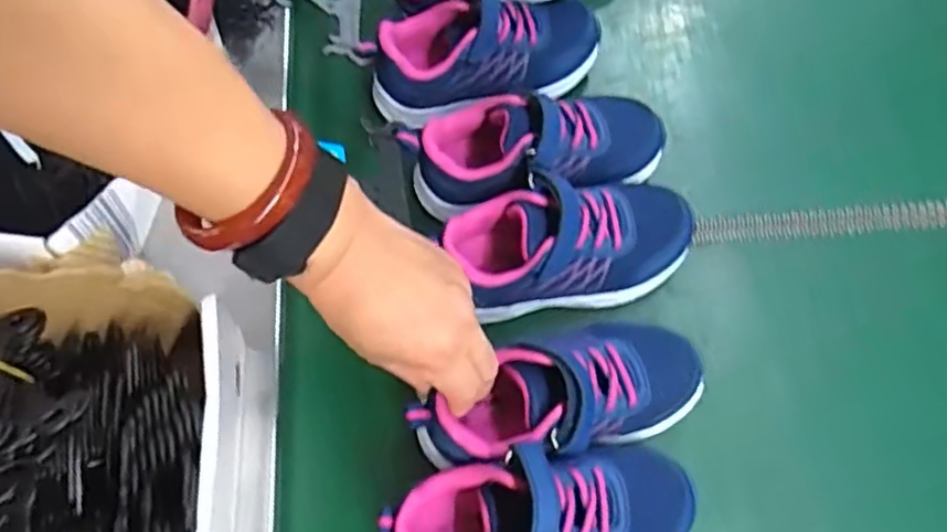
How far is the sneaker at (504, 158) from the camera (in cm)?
48.7
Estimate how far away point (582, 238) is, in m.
0.423
